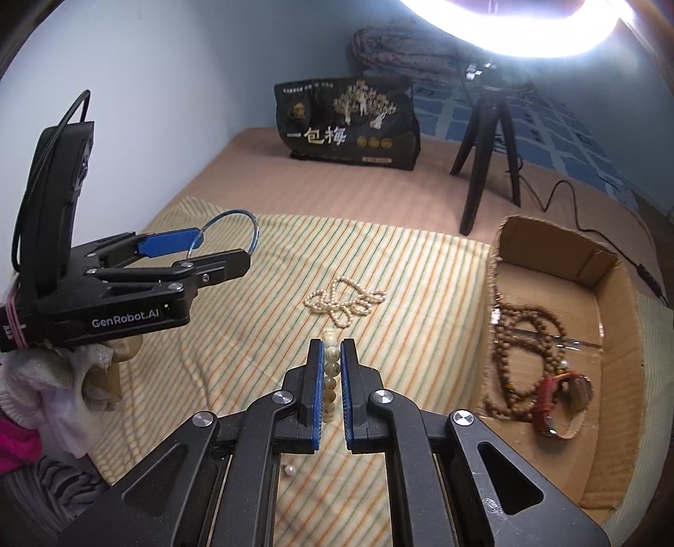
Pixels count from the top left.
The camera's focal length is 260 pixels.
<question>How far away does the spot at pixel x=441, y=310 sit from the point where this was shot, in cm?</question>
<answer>Approx. 22 cm.</answer>
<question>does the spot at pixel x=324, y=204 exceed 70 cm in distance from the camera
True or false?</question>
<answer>False.</answer>
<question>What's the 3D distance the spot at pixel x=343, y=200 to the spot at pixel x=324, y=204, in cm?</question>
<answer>Approx. 3 cm.</answer>
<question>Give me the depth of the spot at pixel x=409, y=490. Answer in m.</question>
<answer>Approx. 0.04 m.</answer>
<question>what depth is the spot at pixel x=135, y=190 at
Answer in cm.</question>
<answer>Approx. 38 cm.</answer>
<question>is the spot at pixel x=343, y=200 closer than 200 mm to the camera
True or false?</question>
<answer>False.</answer>
